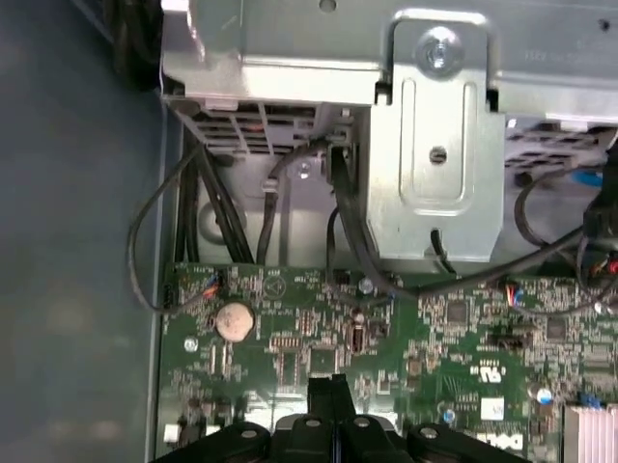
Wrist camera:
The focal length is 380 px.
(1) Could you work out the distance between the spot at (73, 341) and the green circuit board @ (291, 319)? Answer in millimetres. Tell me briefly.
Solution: Somewhere around 109mm.
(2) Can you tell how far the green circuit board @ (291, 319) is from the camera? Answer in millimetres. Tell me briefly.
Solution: Estimated at 211mm.
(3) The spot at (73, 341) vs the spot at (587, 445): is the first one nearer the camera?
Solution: Yes.
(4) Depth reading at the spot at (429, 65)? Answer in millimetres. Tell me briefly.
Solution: It's roughly 133mm from the lens.
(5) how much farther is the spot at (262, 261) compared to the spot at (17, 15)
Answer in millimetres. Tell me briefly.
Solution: The spot at (262, 261) is farther by 122mm.
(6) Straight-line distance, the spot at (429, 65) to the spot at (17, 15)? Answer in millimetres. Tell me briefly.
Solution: About 122mm.
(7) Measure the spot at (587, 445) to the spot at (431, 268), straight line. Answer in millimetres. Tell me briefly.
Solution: Roughly 124mm in a straight line.
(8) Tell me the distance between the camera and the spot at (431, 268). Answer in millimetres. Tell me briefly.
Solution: Maybe 225mm.
